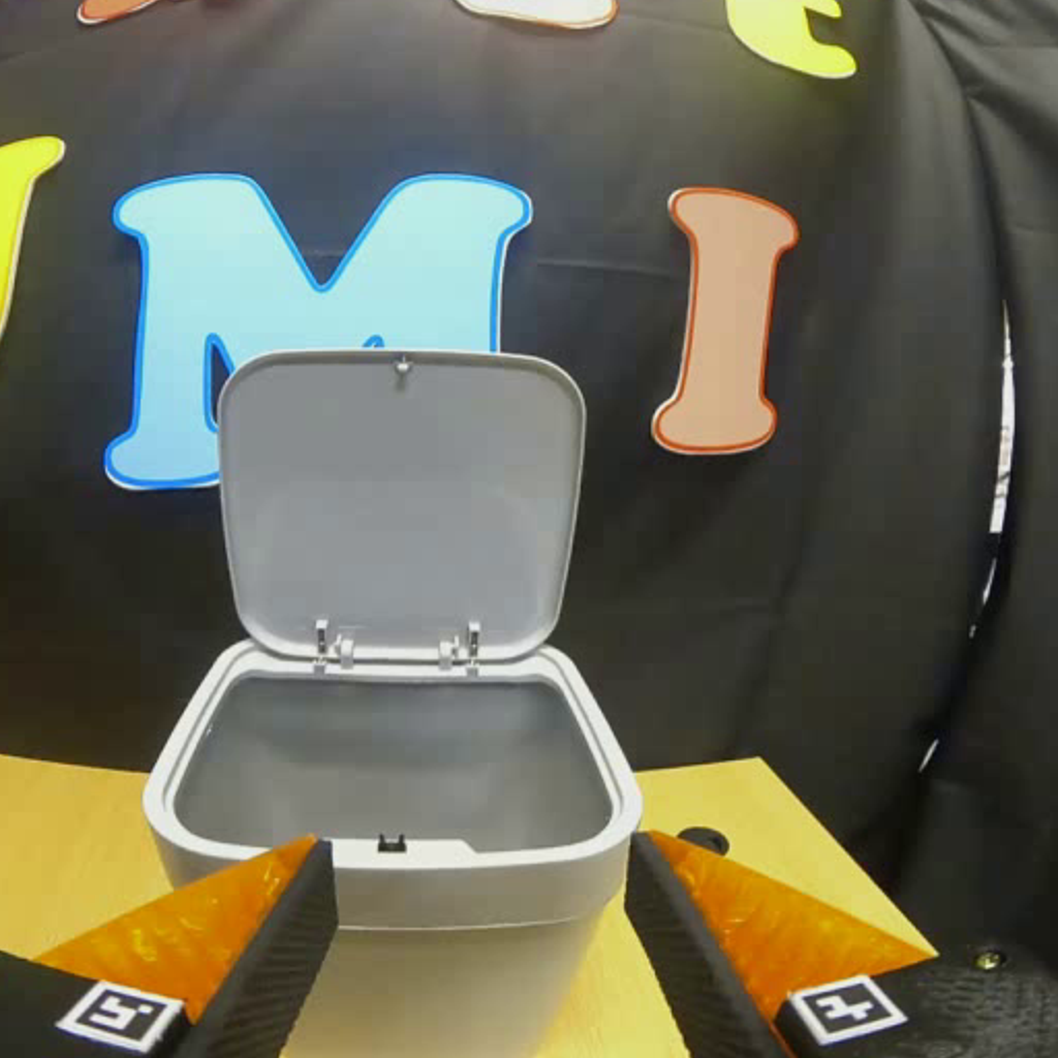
width (the white bin lid at [401, 451]) ... 7.3 inches
sensor-to-white bin lid at [401, 451] distance ... 12.7 inches
the pale grey bin at [393, 726] ↔ the white bin lid at [401, 451] distance ... 7.5 inches
sensor-to-pale grey bin at [393, 726] distance ... 15.5 inches
